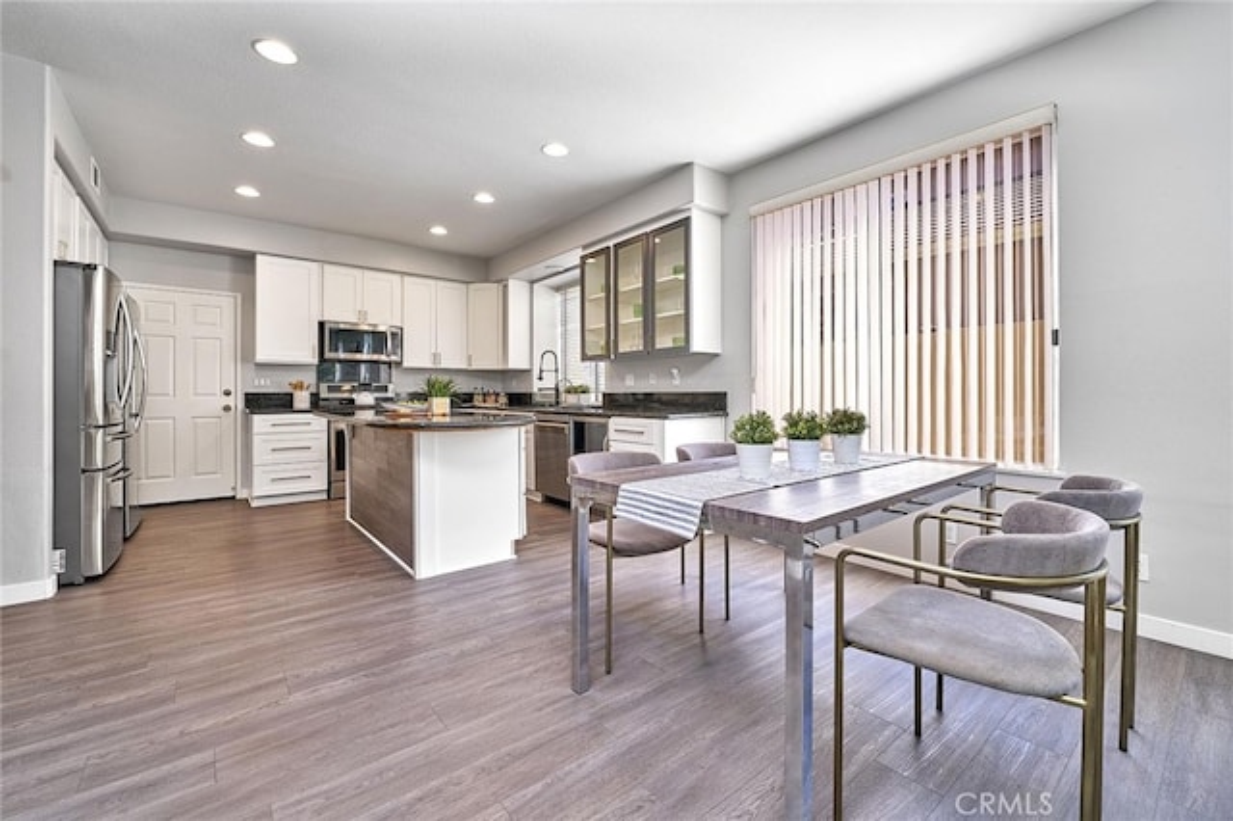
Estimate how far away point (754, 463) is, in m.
1.886
